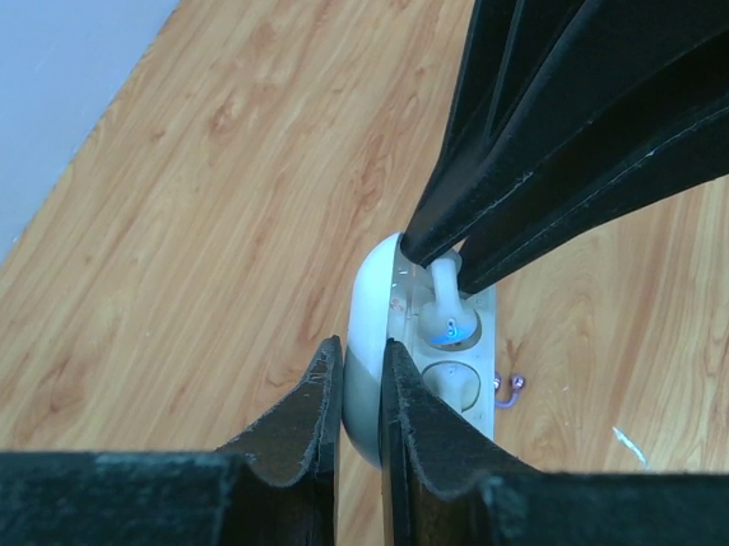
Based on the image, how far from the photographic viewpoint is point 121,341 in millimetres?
485

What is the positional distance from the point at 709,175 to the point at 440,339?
0.237 ft

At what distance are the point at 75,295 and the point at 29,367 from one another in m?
0.074

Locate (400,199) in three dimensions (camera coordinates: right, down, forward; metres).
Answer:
(0.032, -0.064, 0.483)

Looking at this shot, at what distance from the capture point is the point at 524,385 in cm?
39.0

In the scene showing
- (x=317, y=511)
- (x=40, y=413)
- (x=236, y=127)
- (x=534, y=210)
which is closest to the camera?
(x=317, y=511)

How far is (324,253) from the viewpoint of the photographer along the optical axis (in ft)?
1.567

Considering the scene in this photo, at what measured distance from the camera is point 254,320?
46.4 cm

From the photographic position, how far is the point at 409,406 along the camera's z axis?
0.097m

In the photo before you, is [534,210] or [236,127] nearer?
[534,210]

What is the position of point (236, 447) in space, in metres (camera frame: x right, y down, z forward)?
(-0.019, 0.026, 0.080)

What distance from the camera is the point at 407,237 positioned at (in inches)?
5.91

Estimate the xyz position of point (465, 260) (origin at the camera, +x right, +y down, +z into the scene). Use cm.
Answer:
(2.7, -0.3, 14.9)

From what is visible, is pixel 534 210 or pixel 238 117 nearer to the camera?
pixel 534 210

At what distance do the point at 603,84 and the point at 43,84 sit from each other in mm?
602

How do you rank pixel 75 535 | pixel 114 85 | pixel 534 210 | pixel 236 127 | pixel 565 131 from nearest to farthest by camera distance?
pixel 75 535 → pixel 565 131 → pixel 534 210 → pixel 236 127 → pixel 114 85

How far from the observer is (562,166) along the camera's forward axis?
123 mm

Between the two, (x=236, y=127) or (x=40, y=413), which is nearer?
(x=40, y=413)

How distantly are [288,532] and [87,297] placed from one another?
0.530m

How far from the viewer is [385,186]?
1.616 feet

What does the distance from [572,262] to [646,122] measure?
1.091ft

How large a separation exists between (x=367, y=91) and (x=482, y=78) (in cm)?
42.6

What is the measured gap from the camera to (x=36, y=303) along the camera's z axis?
525 mm
